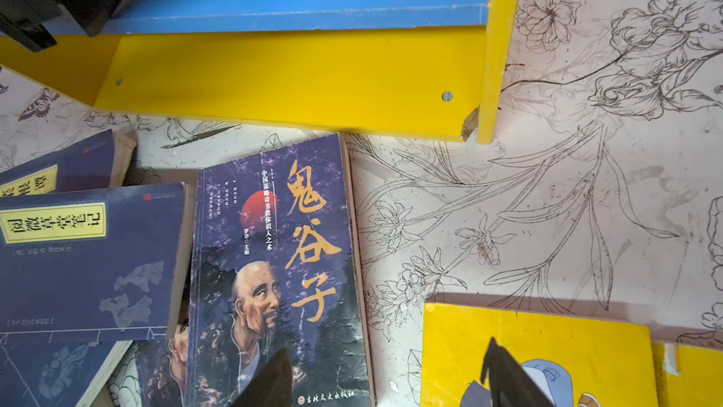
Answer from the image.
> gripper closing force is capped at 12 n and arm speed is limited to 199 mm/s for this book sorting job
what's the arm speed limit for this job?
199 mm/s
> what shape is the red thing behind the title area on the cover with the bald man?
round
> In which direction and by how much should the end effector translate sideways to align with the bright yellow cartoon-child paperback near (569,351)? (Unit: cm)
12.2 right
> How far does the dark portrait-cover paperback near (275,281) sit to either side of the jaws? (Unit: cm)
9.2 left
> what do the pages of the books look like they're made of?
paper
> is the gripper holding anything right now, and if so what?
nothing that i can see
